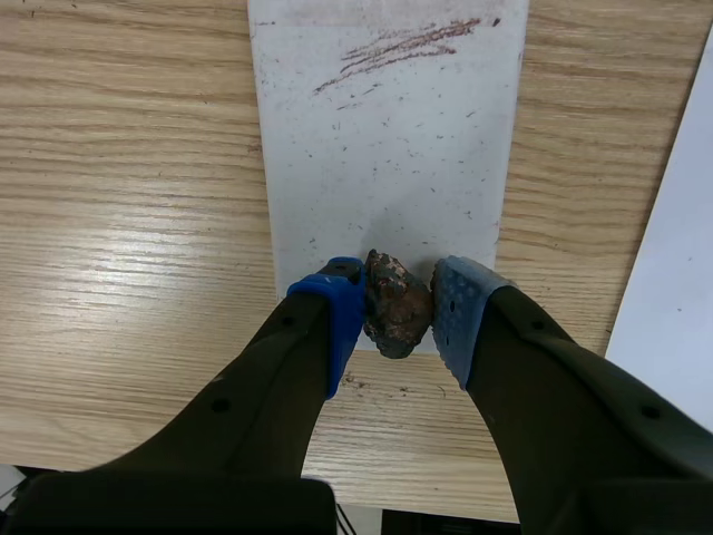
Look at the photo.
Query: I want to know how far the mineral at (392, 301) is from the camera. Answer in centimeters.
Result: 12.9 centimeters
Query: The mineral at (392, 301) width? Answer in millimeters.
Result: 20 millimeters
